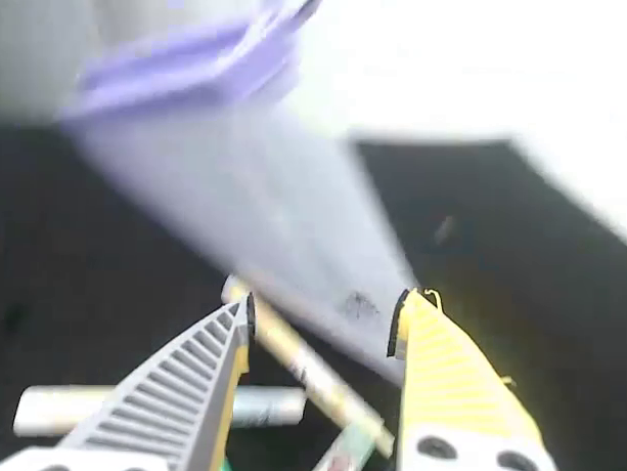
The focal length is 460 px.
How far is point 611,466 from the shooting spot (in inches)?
12.63

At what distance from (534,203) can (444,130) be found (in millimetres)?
176

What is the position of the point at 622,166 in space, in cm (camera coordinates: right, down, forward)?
(40.2, -9.0, 61.5)

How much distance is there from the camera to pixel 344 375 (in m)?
0.312

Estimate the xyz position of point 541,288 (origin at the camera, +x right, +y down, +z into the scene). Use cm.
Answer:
(22.6, 5.2, 46.8)

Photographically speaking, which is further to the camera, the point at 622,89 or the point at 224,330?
the point at 622,89

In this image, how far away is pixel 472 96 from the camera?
2.091ft

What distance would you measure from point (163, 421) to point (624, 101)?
682mm

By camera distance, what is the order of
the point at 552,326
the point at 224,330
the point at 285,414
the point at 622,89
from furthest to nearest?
the point at 622,89, the point at 552,326, the point at 285,414, the point at 224,330

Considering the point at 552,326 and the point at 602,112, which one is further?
the point at 602,112

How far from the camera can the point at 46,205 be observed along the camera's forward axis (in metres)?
0.341

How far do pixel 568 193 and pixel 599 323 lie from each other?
195mm

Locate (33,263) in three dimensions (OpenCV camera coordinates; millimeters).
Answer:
(-184, 18, 303)

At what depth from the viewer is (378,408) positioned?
301 millimetres

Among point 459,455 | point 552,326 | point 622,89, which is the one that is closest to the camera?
point 459,455

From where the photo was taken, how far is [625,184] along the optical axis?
621mm

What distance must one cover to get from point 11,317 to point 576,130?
65.6 cm

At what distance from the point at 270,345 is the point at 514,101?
0.504 meters

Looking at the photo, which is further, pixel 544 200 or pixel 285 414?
pixel 544 200

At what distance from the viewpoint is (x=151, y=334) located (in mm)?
292

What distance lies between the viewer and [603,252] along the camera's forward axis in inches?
20.49

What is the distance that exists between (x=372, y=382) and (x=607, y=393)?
20.7 centimetres

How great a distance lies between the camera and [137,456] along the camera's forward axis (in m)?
0.073
